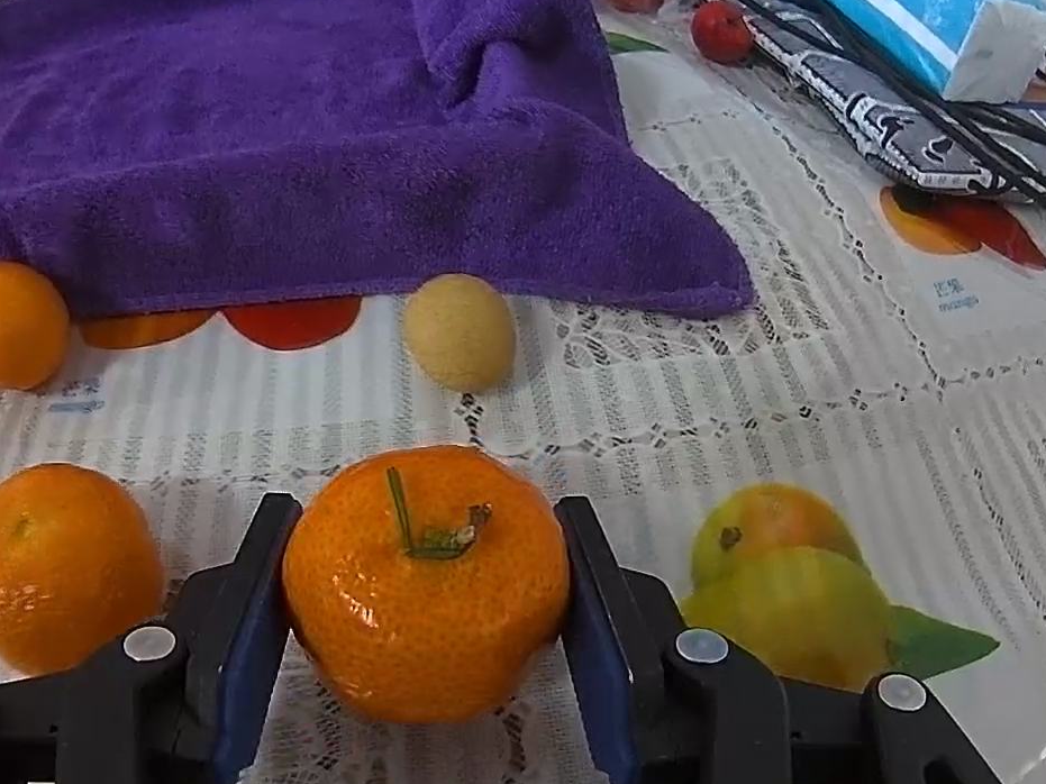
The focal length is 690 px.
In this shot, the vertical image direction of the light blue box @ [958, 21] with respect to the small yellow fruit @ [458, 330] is up.
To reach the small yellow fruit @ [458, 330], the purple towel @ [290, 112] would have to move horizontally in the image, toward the right.
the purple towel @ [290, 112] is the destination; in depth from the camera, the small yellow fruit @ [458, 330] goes farther
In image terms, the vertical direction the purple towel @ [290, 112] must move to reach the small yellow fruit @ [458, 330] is down.
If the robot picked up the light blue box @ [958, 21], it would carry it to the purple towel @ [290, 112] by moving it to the left in the frame.
